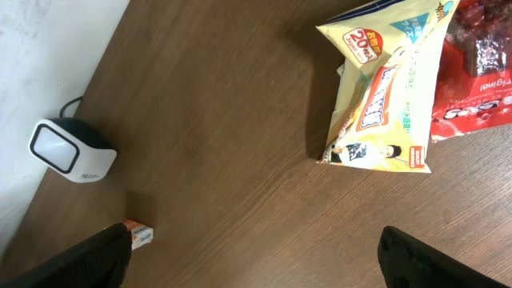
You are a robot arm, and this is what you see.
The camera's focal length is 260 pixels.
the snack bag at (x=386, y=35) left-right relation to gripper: right
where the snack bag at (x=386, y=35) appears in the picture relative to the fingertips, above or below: above
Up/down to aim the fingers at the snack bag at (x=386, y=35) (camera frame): up
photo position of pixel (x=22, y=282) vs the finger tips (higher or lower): lower
